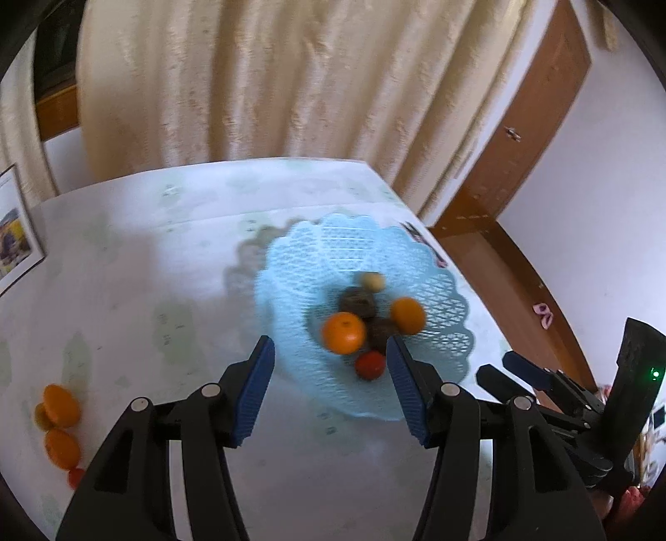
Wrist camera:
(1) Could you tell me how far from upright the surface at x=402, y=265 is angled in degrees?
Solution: 41
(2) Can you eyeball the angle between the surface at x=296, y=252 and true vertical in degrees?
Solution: 35
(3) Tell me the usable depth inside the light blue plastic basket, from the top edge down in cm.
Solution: 5.1
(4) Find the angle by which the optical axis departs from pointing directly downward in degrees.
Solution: 42
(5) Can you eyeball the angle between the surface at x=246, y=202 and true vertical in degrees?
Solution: 90
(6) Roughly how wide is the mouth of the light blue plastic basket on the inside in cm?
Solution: 20.2
